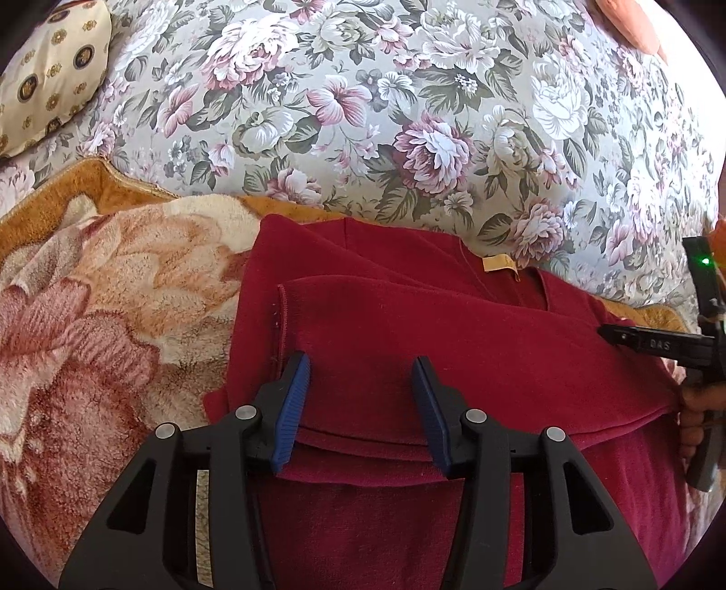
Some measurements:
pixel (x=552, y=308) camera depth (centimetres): 23
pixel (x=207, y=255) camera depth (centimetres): 19
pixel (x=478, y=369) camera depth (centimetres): 13
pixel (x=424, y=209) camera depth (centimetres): 28
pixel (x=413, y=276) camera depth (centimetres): 20
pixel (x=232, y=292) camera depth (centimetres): 16
